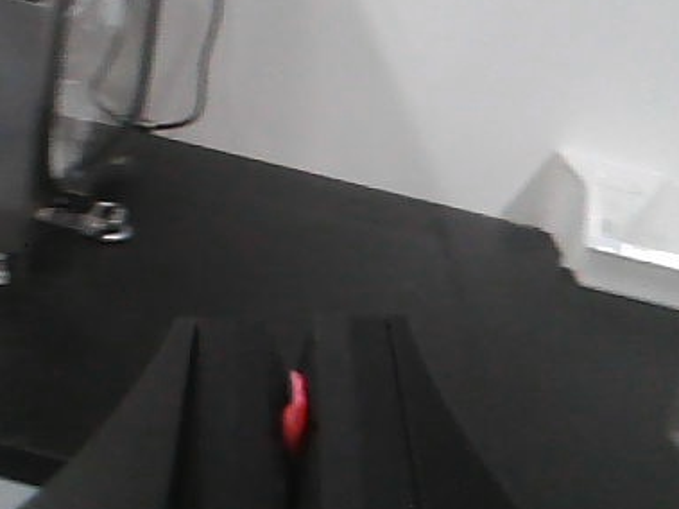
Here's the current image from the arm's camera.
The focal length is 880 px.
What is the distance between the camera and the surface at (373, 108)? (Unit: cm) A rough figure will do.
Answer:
118 centimetres
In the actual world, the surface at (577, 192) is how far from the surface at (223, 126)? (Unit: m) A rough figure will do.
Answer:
0.47 metres
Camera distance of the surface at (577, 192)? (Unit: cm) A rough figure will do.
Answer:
108 centimetres
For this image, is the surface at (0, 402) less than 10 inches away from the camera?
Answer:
no
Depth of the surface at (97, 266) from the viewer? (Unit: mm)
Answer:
779 millimetres
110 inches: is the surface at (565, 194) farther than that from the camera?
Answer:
no
